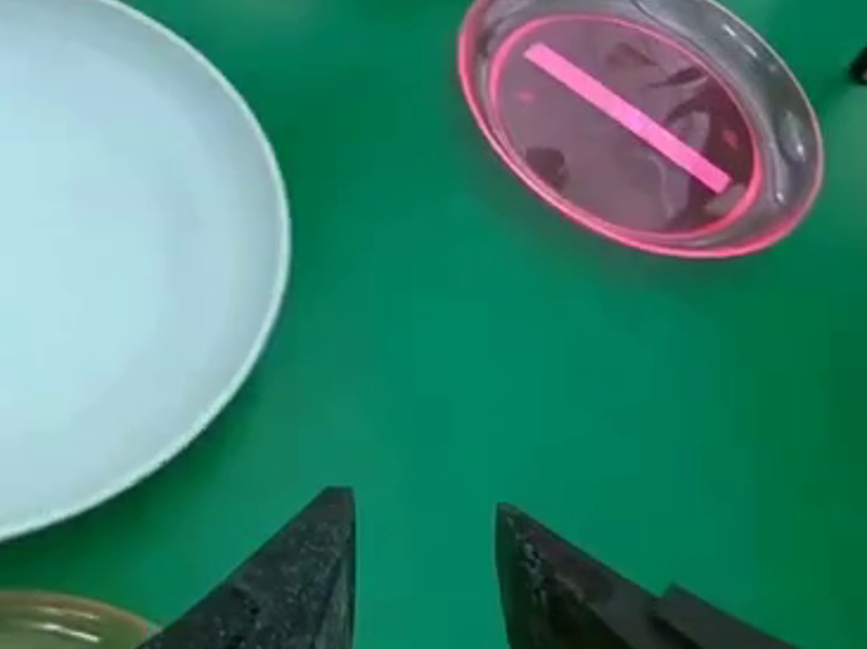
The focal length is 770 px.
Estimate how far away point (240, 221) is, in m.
0.243
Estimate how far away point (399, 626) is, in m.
0.215
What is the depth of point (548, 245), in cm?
28.2
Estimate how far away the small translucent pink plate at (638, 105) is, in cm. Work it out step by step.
True size ≈ 15.6 cm
Edge pixels: (478, 1), (801, 216)
Apparent size = √((801 - 478)² + (216 - 1)²) = 388 px
Distance = focal length × true size / apparent size = 770 × 15.6 / 388 = 31.0 cm
